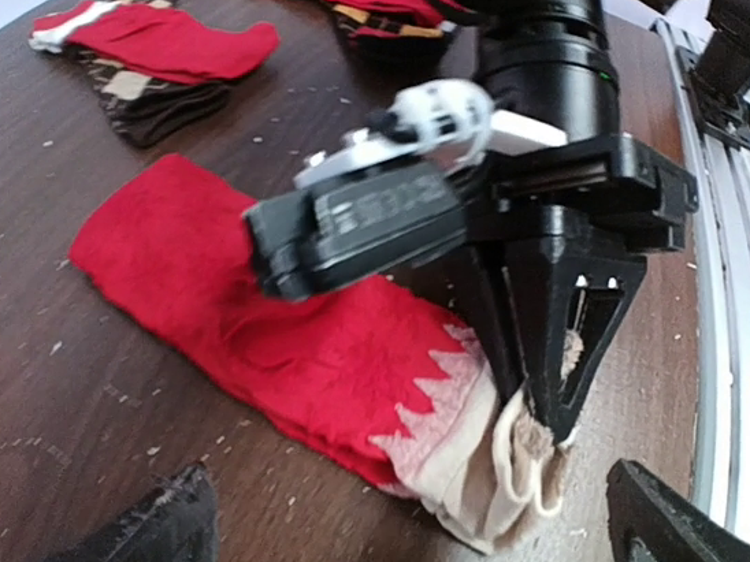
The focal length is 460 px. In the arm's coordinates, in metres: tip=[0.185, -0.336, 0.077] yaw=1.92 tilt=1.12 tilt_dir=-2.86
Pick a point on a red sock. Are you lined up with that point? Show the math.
Red sock: at (335, 367)
Going straight down, the gripper lands at: (389, 524)
Error right in the image ≈ -0.023 m
Error up in the image ≈ 0.057 m
Image right, in the arm's axes = (cos(yaw), sin(yaw)) = (cos(1.92), sin(1.92)) = (-0.342, 0.940)
Image up, in the arm's axes = (-sin(yaw), cos(yaw)) = (-0.940, -0.342)
Move = error right · image right + error up · image up = -0.023 · (-0.342, 0.940) + 0.057 · (-0.940, -0.342) = (-0.046, -0.041) m
Goal = tip + move = (0.185, -0.336) + (-0.046, -0.041) = (0.139, -0.377) m
Length of the move = √((-0.046)² + (-0.041)²) = 0.062 m
Lined up (within 0.02 m)? 0.062 ≥ 0.02, so no
